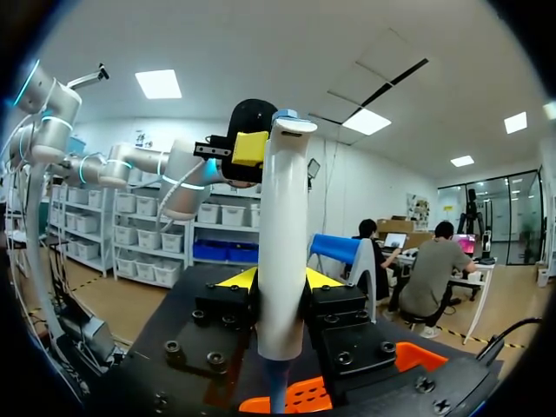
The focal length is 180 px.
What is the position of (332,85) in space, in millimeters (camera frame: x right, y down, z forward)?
(592, -1378, 1778)

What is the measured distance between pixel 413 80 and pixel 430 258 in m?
1.844

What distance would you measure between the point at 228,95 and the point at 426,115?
9.272 ft

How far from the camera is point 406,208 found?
374.2 cm

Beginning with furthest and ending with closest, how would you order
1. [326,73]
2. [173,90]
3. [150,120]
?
[150,120]
[173,90]
[326,73]

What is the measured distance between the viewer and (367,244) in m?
0.414

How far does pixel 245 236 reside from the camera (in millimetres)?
2679

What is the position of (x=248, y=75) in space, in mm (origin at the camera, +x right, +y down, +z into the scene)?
(-385, -1458, 1701)

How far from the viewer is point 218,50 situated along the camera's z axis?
1280 mm

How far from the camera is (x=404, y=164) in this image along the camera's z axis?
3.869m

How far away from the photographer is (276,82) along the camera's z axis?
1.839m

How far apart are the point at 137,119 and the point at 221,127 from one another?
1667mm

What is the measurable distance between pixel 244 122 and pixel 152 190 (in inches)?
105.20

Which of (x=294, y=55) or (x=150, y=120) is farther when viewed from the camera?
(x=150, y=120)

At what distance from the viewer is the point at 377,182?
11.482 ft

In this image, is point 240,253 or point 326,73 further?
point 240,253

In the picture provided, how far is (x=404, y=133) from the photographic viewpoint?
8.206 ft
